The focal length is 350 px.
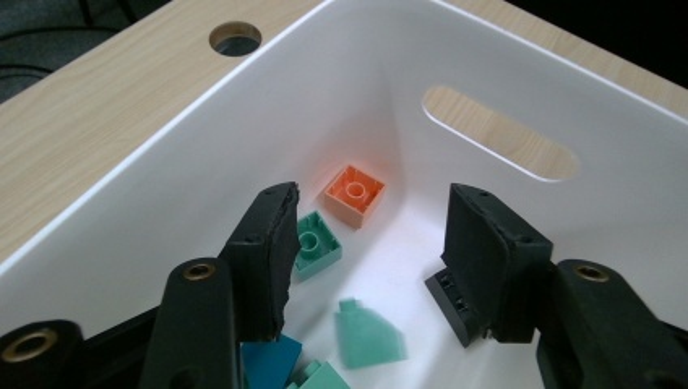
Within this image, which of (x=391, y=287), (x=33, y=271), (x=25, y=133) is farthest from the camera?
(x=25, y=133)

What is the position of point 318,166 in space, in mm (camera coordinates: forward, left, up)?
(229, 16, 18)

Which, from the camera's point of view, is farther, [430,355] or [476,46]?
[430,355]

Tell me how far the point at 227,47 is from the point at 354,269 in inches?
9.92

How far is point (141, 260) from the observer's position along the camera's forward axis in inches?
5.13

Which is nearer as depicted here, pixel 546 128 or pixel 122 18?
pixel 546 128

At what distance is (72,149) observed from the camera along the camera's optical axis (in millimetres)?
267

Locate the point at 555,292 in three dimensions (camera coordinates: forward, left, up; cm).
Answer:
(6.8, -4.1, -1.9)

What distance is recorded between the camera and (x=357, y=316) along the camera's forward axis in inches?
8.89

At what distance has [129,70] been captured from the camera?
0.31 metres

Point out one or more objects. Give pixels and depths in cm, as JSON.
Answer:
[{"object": "small black block", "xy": [451, 307], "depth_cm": 21.7}]

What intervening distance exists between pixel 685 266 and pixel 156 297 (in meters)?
0.21

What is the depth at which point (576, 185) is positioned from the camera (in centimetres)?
17.6

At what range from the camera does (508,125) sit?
319 mm

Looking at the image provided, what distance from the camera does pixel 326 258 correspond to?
0.22 meters

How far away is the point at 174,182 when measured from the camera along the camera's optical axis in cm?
12.4

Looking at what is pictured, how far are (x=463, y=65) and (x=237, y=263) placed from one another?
14.0 cm

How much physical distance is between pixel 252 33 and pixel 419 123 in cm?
23.3
